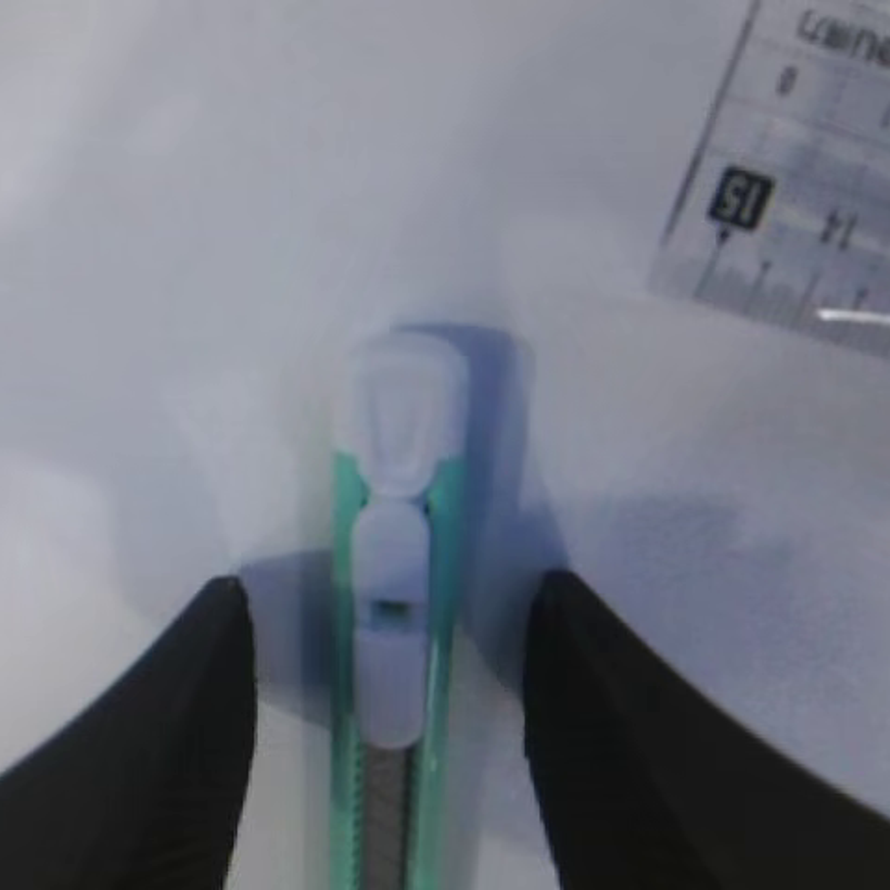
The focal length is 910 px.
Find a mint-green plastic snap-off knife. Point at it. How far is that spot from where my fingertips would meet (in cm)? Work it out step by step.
Where the fingertips would meet: at (383, 601), depth ~ 12.1 cm
Mint-green plastic snap-off knife: at (403, 406), depth ~ 10.3 cm
Ahead = object depth - fingertip depth = 10.3 - 12.1 = -1.8 cm
Right of the fingertips ~ 0.2 cm
Down from the fingertips ~ -2.6 cm
Straight-line distance = sqrt(ahead**2 + right**2 + down**2) = sqrt((-1.8)**2 + 0.2**2 + (-2.6)**2) = 3.2 cm
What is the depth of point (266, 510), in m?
0.118
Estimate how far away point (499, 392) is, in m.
0.111
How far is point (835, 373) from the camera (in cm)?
10.7
